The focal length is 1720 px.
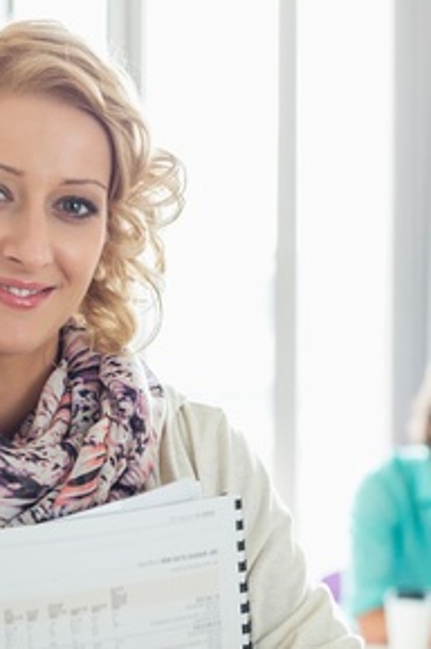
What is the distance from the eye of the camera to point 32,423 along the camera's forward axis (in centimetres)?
136

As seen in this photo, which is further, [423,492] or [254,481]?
[423,492]

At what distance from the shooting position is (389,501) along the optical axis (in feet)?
12.8

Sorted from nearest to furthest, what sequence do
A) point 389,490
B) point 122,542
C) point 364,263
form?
point 122,542 < point 389,490 < point 364,263

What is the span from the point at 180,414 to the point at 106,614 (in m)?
0.21

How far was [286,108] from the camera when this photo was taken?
6317 mm

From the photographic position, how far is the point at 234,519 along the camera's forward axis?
1.35 m

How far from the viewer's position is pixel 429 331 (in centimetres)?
590

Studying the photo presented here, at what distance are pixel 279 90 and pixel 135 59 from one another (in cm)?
56

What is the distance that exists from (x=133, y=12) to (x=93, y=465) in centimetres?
532

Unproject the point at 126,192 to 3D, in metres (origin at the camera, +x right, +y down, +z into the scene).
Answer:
(-0.07, -0.11, 1.41)

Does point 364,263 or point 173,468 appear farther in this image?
point 364,263

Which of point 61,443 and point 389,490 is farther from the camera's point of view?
point 389,490

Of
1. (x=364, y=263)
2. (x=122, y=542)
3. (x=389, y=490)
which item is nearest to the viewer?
(x=122, y=542)

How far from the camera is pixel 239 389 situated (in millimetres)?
6366

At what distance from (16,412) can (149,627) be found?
0.21 metres

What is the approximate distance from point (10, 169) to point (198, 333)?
5048 mm

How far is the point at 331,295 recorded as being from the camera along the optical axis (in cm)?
626

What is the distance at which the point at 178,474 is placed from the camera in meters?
1.40

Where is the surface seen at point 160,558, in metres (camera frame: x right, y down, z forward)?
(-0.04, 0.18, 1.32)

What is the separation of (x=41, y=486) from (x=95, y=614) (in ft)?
0.35

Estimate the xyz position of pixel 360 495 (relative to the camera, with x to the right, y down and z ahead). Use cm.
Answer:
(33, 39, 391)

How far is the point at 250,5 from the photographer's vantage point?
6446 millimetres
